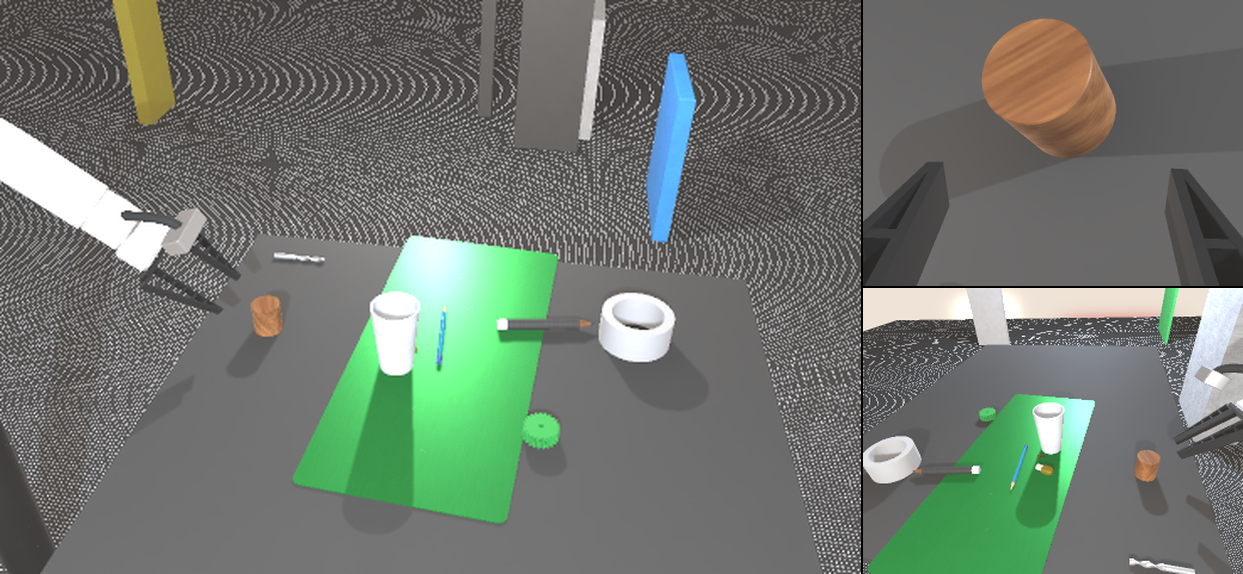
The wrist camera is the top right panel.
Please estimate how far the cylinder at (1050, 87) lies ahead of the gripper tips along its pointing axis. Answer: About 4.3 cm, forward only.
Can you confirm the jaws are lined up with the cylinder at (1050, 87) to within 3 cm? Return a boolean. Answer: true
